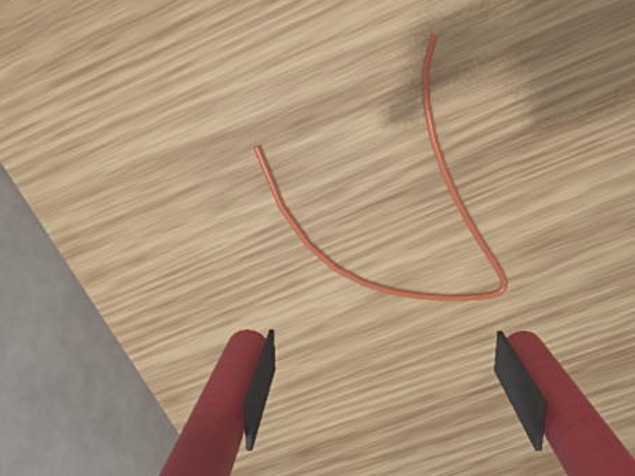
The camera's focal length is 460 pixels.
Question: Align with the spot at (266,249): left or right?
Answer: left

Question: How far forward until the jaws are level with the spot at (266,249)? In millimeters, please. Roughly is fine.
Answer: ~251 mm

